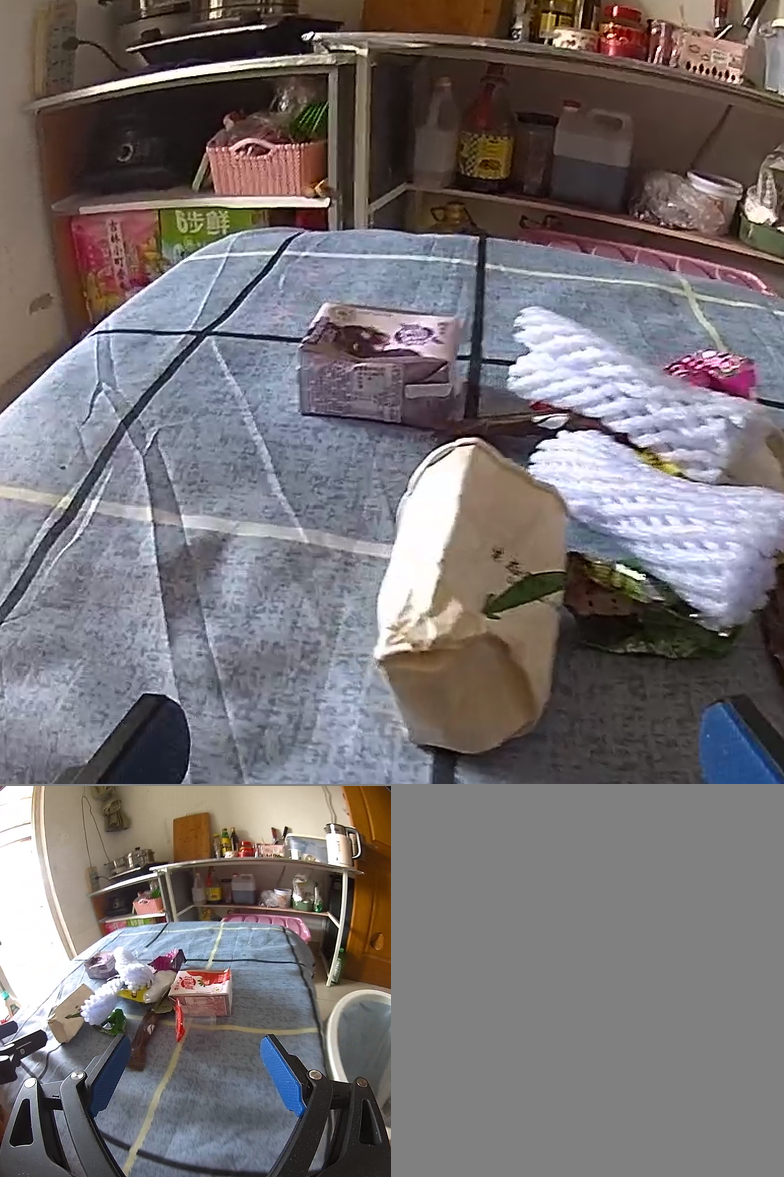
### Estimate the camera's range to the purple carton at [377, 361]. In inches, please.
11.1 inches

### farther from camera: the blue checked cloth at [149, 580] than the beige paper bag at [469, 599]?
yes

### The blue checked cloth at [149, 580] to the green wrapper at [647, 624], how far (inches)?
6.9 inches

